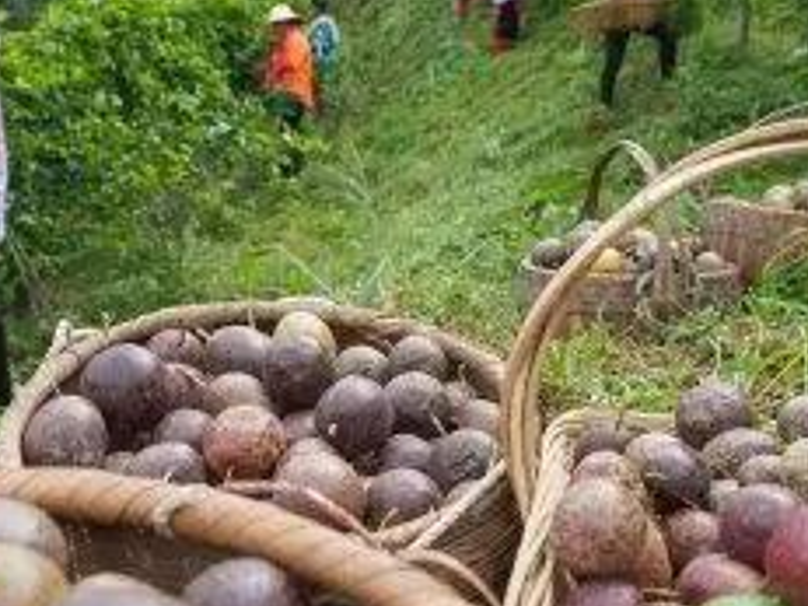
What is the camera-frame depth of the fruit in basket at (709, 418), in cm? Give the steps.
Edge pixels: (675, 428), (748, 396)
Actual size parallel to the image plane ≈ 5.0 cm
Size in the image = sqrt((748 - 675)^2 + (428 - 396)^2) = 80 px
Focal length ≈ 910 px
Distance = focal length * actual size / size in the image = 910 * 5.0 / 80 = 56.9 cm
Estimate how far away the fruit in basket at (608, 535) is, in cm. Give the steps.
Edge pixels: (550, 526), (654, 526)
Actual size parallel to the image plane ≈ 5.0 cm
Size in the image = 654 - 550 = 104 px
Distance = focal length * actual size / size in the image = 910 * 5.0 / 104 = 43.8 cm
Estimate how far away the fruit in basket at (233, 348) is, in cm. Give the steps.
Edge pixels: (204, 346), (267, 345)
Actual size parallel to the image plane ≈ 5.6 cm
Size in the image = sqrt((267 - 204)^2 + (346 - 345)^2) = 63 px
Distance = focal length * actual size / size in the image = 910 * 5.6 / 63 = 80.9 cm
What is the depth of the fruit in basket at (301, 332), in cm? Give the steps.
Edge pixels: (273, 327), (337, 347)
Actual size parallel to the image plane ≈ 6.0 cm
Size in the image = sqrt((337 - 273)^2 + (347 - 327)^2) = 67 px
Distance = focal length * actual size / size in the image = 910 * 6.0 / 67 = 81.5 cm
